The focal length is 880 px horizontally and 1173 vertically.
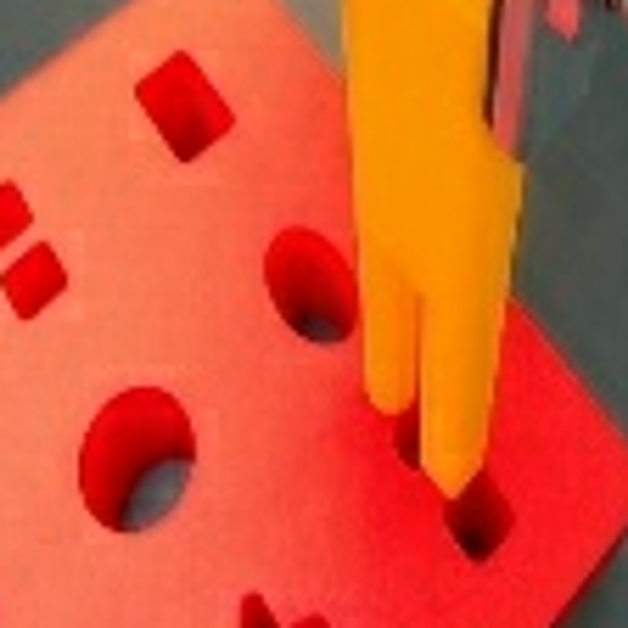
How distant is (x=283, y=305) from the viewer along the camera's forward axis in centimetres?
32.8

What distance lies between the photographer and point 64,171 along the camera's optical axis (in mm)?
322

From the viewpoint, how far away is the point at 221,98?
0.329 m

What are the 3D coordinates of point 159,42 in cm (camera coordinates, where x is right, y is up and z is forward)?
(-6.0, 8.0, 34.0)

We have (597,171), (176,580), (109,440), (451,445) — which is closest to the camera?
(451,445)

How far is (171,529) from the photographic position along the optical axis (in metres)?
0.275

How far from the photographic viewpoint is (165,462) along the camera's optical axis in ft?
1.090

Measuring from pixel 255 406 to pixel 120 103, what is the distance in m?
0.107

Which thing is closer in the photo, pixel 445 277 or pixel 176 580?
pixel 445 277

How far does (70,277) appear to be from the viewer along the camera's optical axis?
0.307 metres

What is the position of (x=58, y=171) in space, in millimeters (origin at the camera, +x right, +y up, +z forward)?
(-92, 39, 322)

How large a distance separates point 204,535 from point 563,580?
0.353 feet

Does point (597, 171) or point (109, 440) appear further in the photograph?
point (597, 171)

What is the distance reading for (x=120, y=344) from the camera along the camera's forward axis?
297 mm

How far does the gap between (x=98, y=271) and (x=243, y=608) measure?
3.96 inches

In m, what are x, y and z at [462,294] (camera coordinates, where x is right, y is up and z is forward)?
(0.031, 0.003, 0.184)

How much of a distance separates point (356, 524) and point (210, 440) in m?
0.050

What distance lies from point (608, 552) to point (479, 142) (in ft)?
0.515

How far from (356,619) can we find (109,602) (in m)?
0.072

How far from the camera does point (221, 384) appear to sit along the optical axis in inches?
11.42

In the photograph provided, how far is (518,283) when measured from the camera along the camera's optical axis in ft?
1.149

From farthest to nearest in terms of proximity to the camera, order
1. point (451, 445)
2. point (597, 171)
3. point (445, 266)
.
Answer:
point (597, 171) > point (451, 445) > point (445, 266)
